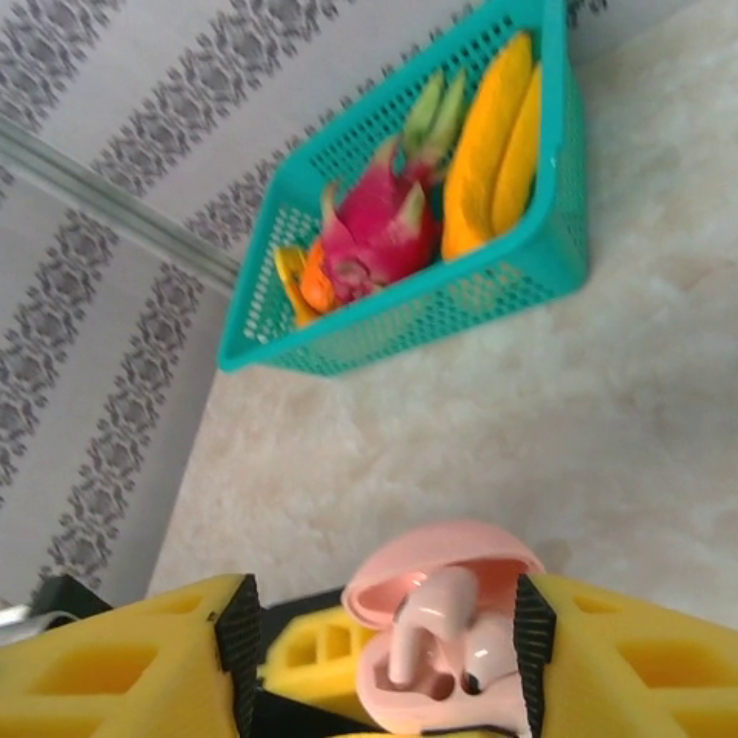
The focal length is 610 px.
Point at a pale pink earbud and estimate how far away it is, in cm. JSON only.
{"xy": [440, 608], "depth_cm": 12.9}
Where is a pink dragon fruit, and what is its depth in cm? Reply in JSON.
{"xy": [382, 234], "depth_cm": 48.8}
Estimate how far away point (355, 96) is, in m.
0.598
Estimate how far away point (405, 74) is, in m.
0.530
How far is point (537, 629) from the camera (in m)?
0.082
